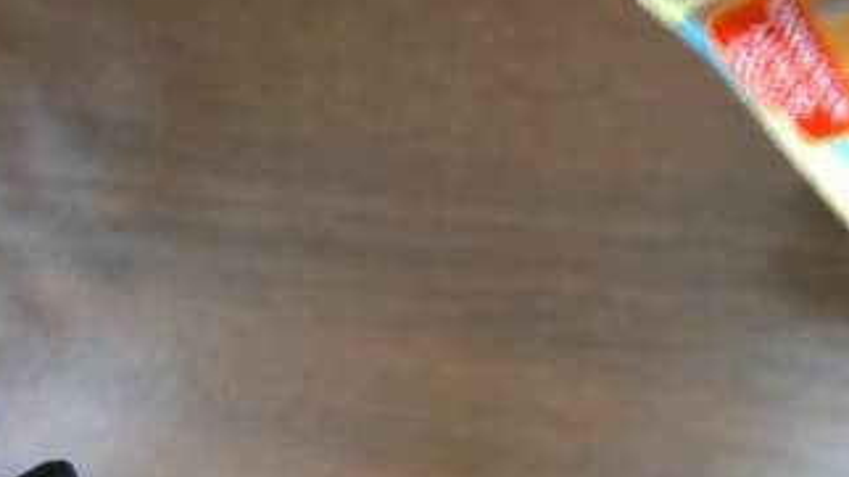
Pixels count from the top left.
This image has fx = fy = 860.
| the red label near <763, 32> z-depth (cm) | 14.4 |
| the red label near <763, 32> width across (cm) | 1.5 |
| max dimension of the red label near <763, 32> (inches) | 1.0 |
